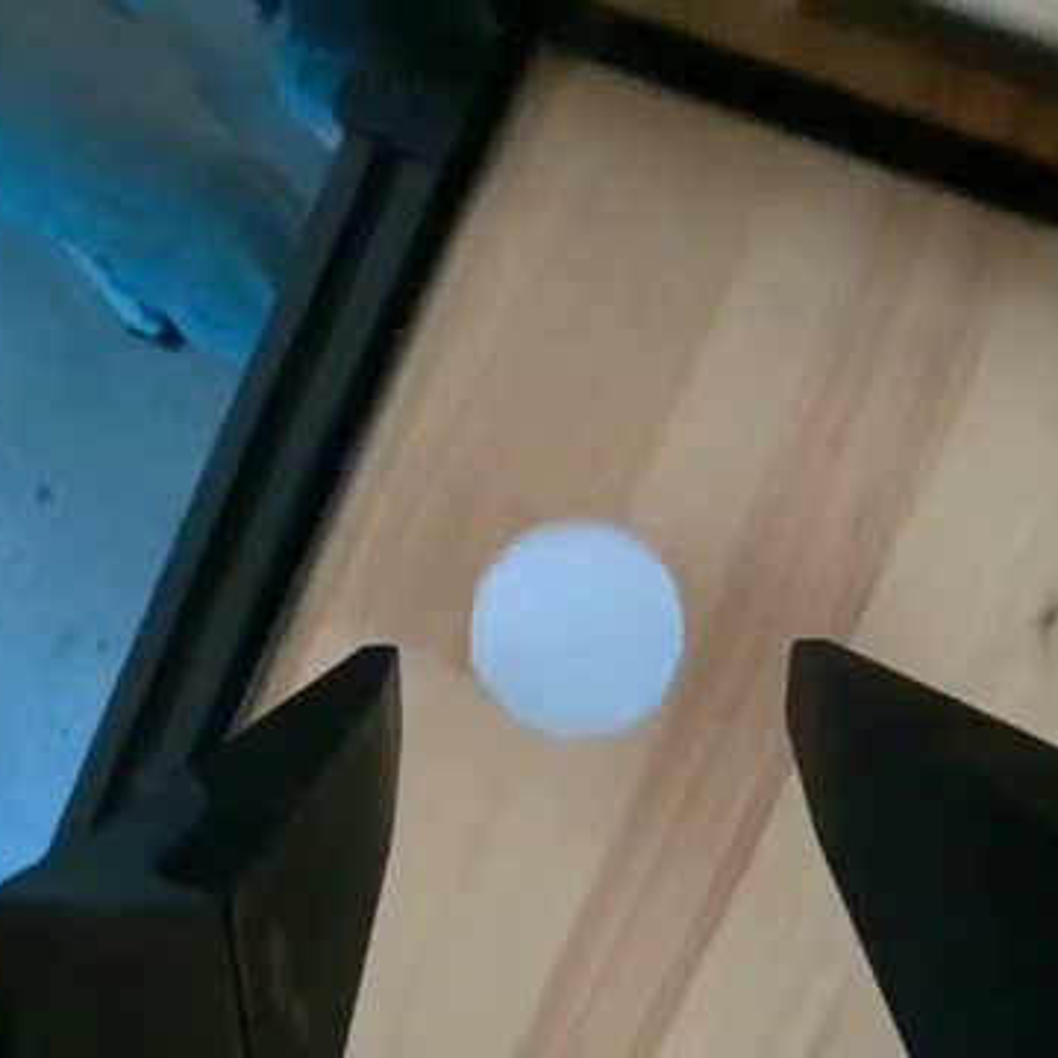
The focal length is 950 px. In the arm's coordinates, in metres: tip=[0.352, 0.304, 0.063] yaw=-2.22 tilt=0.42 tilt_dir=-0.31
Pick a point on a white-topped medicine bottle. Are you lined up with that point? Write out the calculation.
White-topped medicine bottle: at (580, 624)
Going straight down, the gripper lands at: (619, 678)
Error right in the picture: about -0.005 m
Error up in the picture: about 0.006 m
Picture right, in the arm's axes = (cos(yaw), sin(yaw)) = (cos(-2.22), sin(-2.22)) = (-0.605, -0.797)
Picture up, in the arm's axes = (-sin(yaw), cos(yaw)) = (0.797, -0.605)
Move = error right * picture right + error up * picture up = -0.005 * (-0.605, -0.797) + 0.006 * (0.797, -0.605) = (0.008, 0.000) m
New position = tip + move = (0.352, 0.304) + (0.008, 0.000) = (0.360, 0.304) m
Distance to move = sqrt(0.008^2 + 0.000^2) = 0.008 m
Lined up (within 0.02 m)? 0.008 < 0.02, so yes
